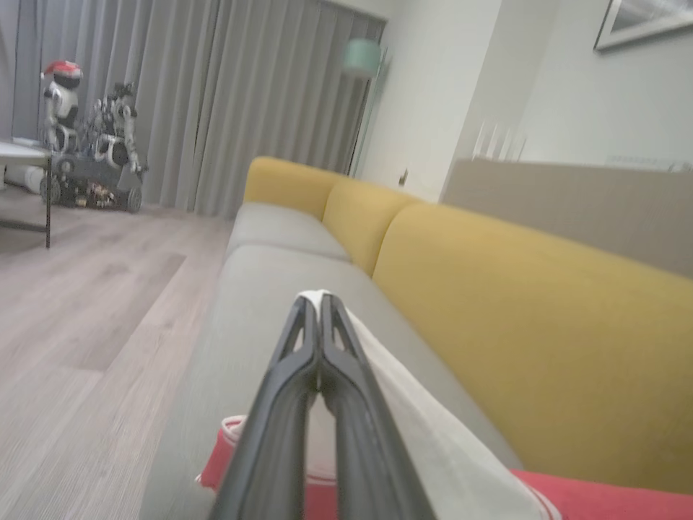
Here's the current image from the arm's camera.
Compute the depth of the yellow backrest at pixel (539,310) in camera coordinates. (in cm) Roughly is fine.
68
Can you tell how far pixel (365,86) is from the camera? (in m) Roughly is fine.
3.40
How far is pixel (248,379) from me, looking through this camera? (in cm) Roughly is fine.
54
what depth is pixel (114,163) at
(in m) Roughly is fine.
2.64
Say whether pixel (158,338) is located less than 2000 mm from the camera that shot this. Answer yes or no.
yes
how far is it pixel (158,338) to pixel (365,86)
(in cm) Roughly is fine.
305
